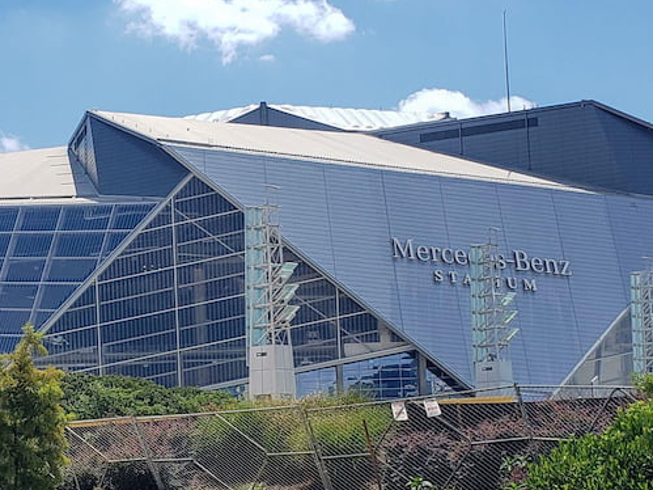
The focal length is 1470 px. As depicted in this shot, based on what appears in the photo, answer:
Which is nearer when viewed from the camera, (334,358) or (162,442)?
(162,442)

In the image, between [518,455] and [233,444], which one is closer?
[518,455]

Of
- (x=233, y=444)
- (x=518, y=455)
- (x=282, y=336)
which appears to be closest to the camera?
(x=518, y=455)

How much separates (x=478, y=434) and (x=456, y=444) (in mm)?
406

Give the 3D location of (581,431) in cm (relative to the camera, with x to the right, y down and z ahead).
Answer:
(369, 270, 2130)

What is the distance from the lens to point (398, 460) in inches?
931

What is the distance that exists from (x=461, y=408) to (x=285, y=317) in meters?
42.3

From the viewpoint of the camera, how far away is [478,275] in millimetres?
75001

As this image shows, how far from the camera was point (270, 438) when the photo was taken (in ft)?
84.7

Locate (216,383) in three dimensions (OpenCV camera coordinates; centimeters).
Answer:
(-597, 750, 7945)

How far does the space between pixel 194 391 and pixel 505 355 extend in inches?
688

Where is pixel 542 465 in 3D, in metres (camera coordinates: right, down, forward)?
(2.76, 2.82, 18.81)

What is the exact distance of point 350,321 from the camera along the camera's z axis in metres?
78.5

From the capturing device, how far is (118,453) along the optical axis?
27.4m

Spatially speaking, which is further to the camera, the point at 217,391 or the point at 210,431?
the point at 217,391

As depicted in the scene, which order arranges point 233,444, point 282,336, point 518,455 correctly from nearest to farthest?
point 518,455 < point 233,444 < point 282,336

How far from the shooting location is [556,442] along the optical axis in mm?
21165

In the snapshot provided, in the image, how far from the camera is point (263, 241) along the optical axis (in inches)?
2668

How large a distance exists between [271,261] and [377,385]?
11549mm

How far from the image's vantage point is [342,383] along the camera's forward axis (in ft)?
251

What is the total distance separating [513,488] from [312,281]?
5974 centimetres

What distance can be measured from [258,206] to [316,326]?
7409 mm

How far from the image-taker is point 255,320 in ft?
222
